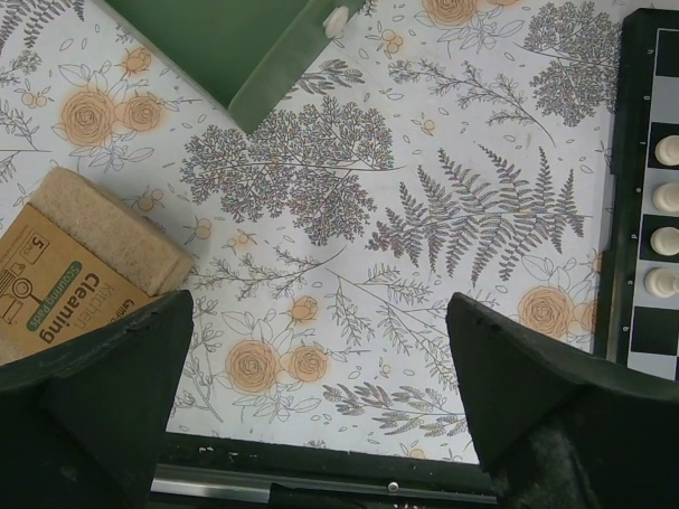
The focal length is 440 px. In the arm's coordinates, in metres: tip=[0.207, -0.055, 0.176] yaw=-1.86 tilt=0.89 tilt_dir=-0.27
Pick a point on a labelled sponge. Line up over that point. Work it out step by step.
Labelled sponge: pixel (63, 274)
Where the gripper would land: (324, 276)
Gap right in the image: about -0.159 m
Gap up in the image: about 0.002 m
Image right, in the arm's axes = (cos(yaw), sin(yaw)) = (cos(-1.86), sin(-1.86)) = (-0.285, -0.958)
Image up, in the arm's axes = (-sin(yaw), cos(yaw)) = (0.958, -0.285)
Move = gap right * image right + gap up * image up = -0.159 * (-0.285, -0.958) + 0.002 * (0.958, -0.285) = (0.047, 0.152) m
Target = tip + move = (0.207, -0.055) + (0.047, 0.152) = (0.254, 0.097) m
Length of the move = sqrt(0.047^2 + 0.152^2) = 0.159 m
Already lined up (within 0.02 m)? 0.159 >= 0.02, so no
